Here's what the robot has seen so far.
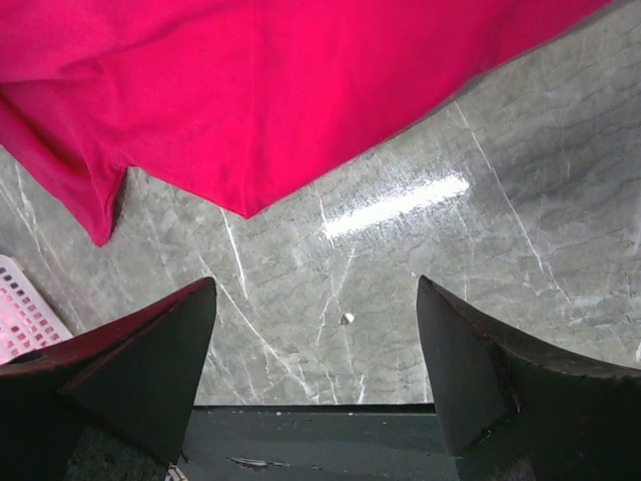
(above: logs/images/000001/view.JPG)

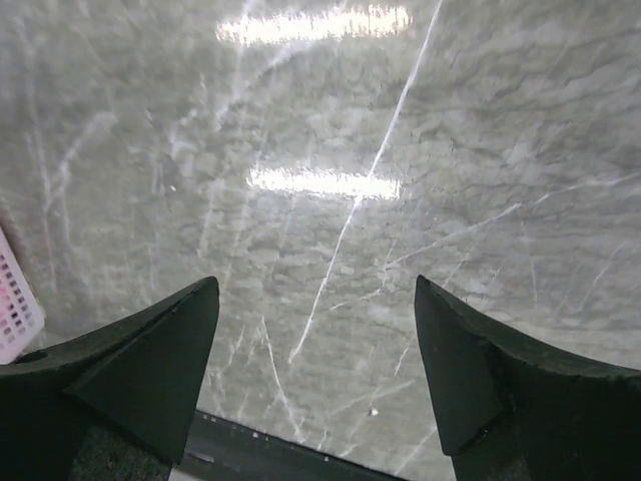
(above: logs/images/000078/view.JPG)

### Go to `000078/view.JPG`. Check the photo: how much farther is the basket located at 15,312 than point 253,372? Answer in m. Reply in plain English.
0.060m.

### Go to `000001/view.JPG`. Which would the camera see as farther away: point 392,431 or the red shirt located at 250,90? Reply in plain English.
It's point 392,431.

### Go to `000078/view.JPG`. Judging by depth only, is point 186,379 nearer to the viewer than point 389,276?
yes

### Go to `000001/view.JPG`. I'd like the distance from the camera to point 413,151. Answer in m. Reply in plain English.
It's about 0.179m away.

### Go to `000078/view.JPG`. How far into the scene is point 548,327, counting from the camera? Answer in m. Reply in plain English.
I'd estimate 0.242m.

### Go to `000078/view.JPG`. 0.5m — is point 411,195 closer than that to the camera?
yes

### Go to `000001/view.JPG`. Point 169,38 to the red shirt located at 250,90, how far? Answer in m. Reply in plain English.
Just about 0.056m.

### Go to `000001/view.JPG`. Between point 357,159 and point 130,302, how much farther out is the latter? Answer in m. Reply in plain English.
0.179m farther.

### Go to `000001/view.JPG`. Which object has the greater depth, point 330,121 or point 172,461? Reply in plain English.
Point 330,121 is the more distant one.

